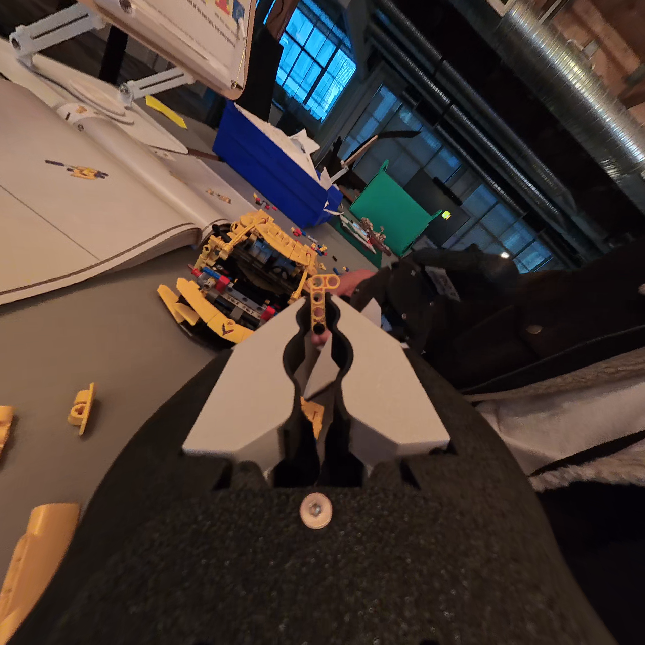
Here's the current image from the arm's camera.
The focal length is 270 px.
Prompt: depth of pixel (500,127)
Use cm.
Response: 440.0 cm from the camera.

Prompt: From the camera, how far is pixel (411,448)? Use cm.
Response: That's 6.4 cm.

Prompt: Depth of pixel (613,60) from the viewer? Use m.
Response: Depth: 2.844 m.

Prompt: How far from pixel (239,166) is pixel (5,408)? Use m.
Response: Approximately 0.623 m.

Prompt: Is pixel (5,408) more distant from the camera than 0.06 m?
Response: Yes

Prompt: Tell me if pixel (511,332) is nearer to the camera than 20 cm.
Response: No

